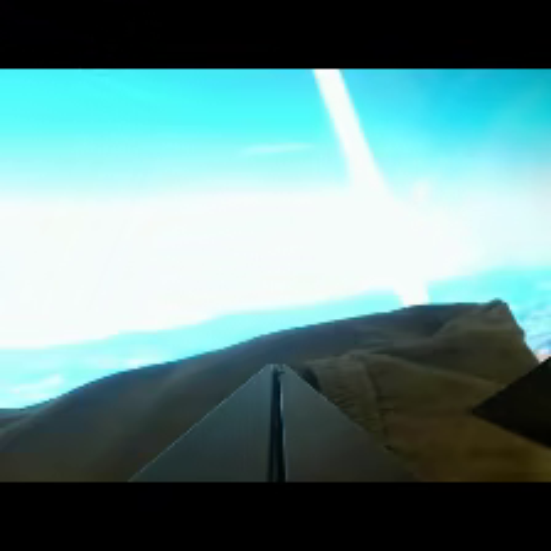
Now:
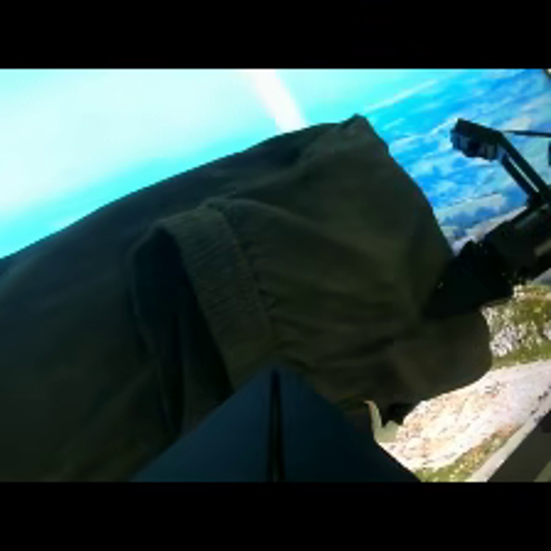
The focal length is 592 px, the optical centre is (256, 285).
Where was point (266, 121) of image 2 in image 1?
[411, 290]
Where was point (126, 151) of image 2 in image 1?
[281, 288]
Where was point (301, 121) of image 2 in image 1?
[444, 297]
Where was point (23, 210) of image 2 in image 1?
[182, 319]
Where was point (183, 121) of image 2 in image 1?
[336, 273]
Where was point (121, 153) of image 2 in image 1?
[276, 289]
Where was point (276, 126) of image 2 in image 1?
[420, 296]
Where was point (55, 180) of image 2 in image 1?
[215, 300]
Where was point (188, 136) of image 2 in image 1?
[337, 287]
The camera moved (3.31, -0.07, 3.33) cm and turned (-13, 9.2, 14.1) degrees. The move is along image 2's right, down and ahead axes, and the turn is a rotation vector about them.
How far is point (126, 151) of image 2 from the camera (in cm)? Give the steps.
In image 1: (281, 288)
Lens distortion: small
Corrected for the turn = (281, 288) rotated by (13, -9.2, -14.1) degrees = (169, 158)
Parallax in x = 169 − 126 = 43 px
Pixels from centre = 169 − 256 = -87 px
Depth = (focal length × move right − pixels from centre × move ahead) / parallax = (592 × 3.31 − (-87) × 3.33) / 43 = (1959.52 − (-289.71)) / 43 = 2249.23 / 43 = 52.3 cm
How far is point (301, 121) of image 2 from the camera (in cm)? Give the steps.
In image 1: (444, 297)
Lens distortion: small
Corrected for the turn = (444, 297) rotated by (13, -9.2, -14.1) degrees = (329, 129)
Parallax in x = 329 − 301 = 28 px
Pixels from centre = 329 − 256 = 73 px
Depth = (focal length × move right − pixels from centre × move ahead) / parallax = (592 × 3.31 − 73 × 3.33) / 28 = (1959.52 − 243.09) / 28 = 1716.43 / 28 = 61.3 cm
